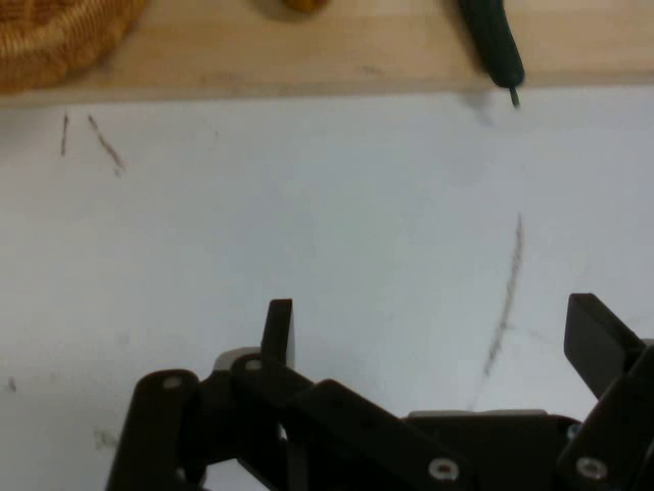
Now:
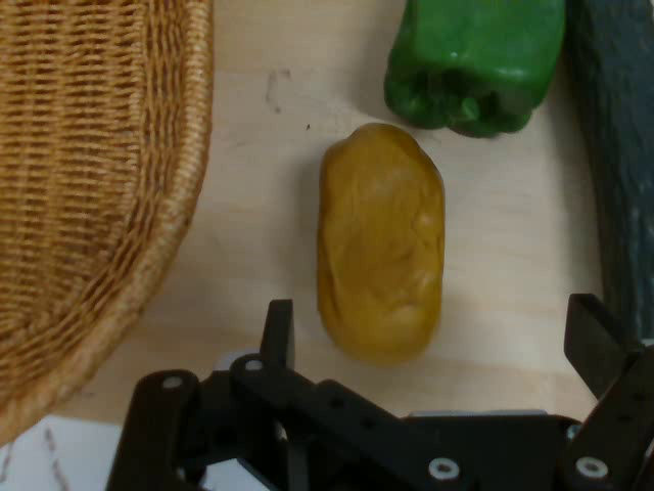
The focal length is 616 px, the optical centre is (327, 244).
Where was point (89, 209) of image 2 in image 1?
out of view
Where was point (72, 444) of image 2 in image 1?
[112, 111]
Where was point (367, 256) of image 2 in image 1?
out of view
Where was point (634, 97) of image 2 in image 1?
out of view
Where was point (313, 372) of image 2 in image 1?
[269, 45]
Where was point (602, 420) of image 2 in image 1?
on the gripper
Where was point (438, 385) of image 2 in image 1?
[350, 40]
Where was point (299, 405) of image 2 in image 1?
on the gripper
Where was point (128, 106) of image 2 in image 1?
out of view
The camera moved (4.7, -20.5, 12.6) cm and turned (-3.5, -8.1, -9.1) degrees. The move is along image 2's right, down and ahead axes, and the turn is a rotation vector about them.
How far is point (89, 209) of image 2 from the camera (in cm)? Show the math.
Match in image 1: out of view, so can't triangulate
Depth ≈ 27.4 cm
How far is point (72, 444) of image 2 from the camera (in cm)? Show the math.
Match in image 1: (112, 111)
Lens distortion: small
Corrected for the turn = (112, 111) rotated by (3.5, 8.1, 9.1) degrees = (229, 52)
Shift in y = 52 - 444 = -392 px
Pixels from centre = 52 - 244 = -192 px
Depth = (focal length · move down - pixels from centre · move ahead) / shift = (616 · (-20.5) - (-192) · 12.6) / (-392) = (-12628 - (-2419.2)) / (-392) = -10208.8 / (-392) = 26.0 cm
